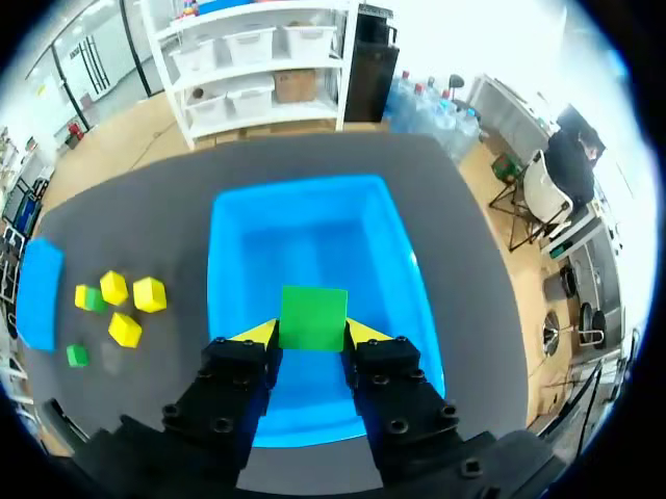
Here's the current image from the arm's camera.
**Taking the yellow cube seen at (x=149, y=290) as the reference point, is the green cube seen at (x=313, y=314) to the right or to the left in the picture?**
right

**Is the width of the green cube seen at (x=313, y=314) larger than 0.02 m?**
yep

**Destination is the yellow cube seen at (x=149, y=290). Moving the green cube seen at (x=313, y=314) there: closer to the camera or farther from the camera?**
farther

